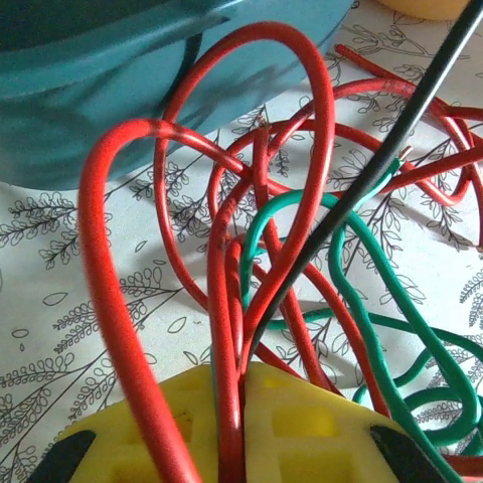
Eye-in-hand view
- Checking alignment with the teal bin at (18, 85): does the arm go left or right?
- Left.
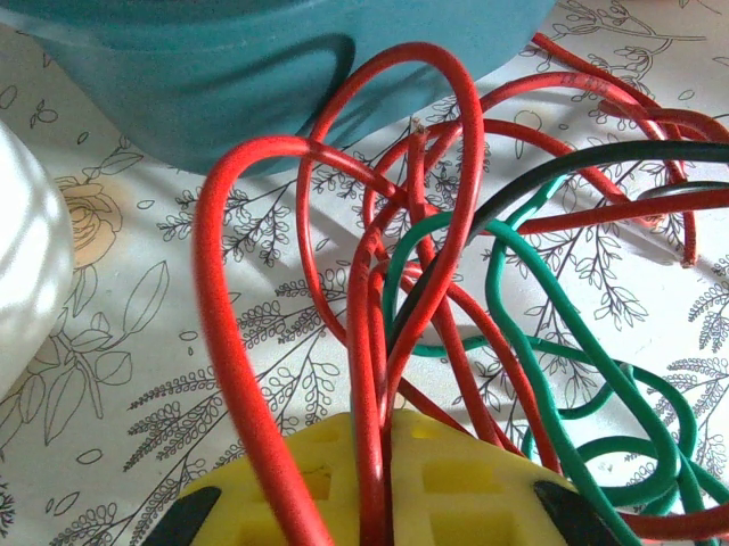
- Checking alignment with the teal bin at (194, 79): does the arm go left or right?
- Left.
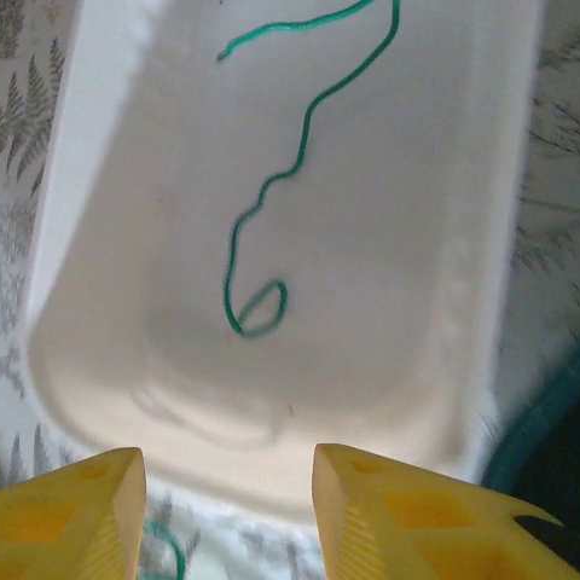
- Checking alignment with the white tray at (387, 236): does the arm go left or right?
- Right.
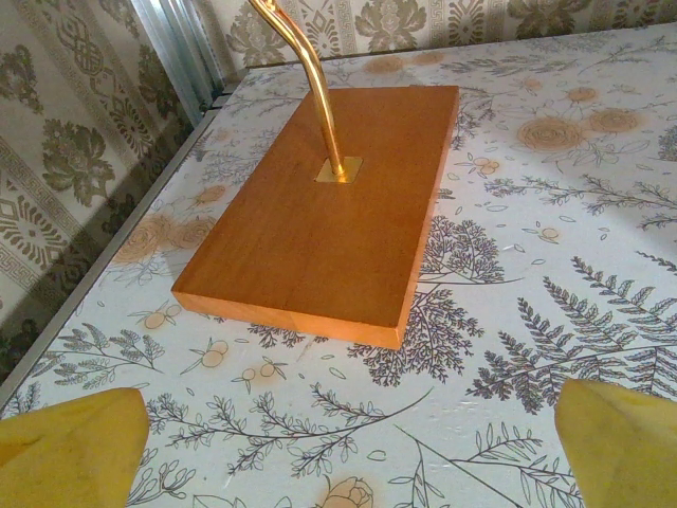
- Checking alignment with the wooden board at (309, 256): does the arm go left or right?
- Left.
